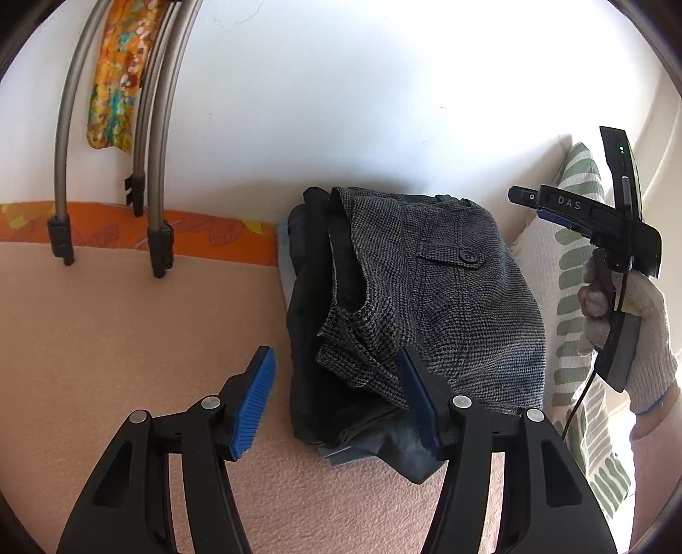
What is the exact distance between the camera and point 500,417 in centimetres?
6.3

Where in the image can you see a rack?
(157, 171)

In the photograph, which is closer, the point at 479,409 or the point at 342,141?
the point at 479,409

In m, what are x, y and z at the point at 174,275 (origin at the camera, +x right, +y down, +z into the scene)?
(-0.156, -0.007, 0.219)

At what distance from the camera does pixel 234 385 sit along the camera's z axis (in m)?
0.08

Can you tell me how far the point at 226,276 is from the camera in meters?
0.25

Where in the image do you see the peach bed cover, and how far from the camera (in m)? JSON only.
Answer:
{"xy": [128, 332], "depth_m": 0.160}

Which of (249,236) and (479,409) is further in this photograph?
(249,236)

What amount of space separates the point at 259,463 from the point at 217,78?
13.99 inches

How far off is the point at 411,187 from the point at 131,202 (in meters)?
0.40

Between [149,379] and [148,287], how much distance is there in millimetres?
90

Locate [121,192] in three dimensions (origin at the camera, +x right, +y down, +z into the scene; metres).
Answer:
(-0.279, -0.117, 0.240)

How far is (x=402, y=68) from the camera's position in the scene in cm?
23.2

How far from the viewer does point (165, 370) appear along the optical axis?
16.0cm

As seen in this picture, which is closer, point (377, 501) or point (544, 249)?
point (377, 501)

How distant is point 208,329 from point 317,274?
4.12 inches

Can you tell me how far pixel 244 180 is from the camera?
0.991 ft

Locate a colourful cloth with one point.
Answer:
(114, 85)

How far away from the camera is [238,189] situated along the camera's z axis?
308 mm

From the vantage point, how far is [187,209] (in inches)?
11.88

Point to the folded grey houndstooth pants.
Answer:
(448, 298)
